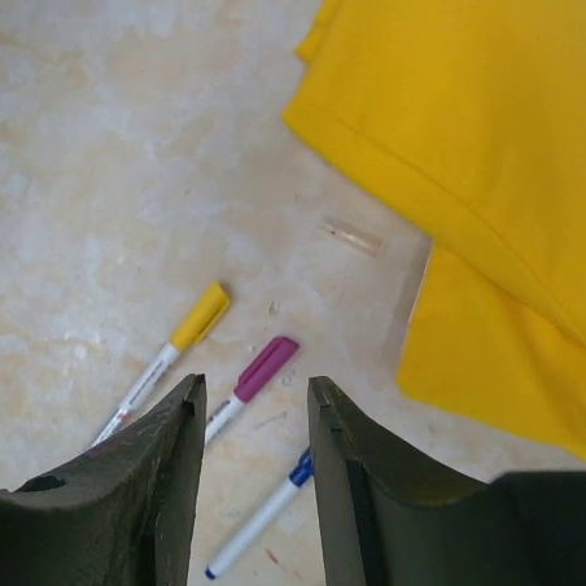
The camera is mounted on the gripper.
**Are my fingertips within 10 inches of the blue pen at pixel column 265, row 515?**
yes

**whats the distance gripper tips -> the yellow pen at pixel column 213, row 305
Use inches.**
approximately 5.1 inches

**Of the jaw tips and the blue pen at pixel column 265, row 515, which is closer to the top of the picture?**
the jaw tips

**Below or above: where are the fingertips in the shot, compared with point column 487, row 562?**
above

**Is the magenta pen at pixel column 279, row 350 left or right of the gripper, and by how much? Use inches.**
0.3 inches right

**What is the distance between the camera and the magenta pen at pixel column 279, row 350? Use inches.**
approximately 10.5 inches

